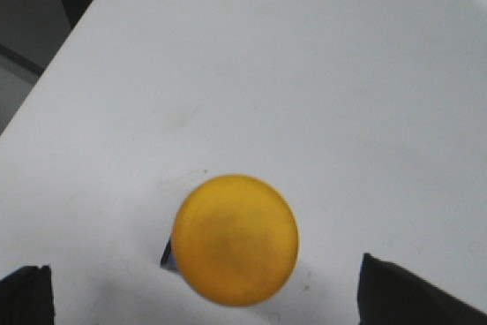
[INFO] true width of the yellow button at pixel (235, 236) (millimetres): 39
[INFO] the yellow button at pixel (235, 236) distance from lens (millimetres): 128
